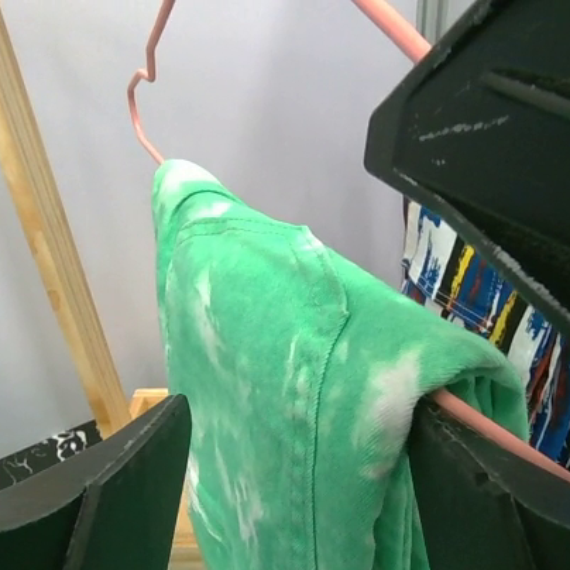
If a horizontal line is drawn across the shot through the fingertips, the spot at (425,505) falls below it.
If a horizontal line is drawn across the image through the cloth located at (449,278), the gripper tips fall below it.
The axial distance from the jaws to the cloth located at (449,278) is 26 cm.
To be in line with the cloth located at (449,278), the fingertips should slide 12 cm right.
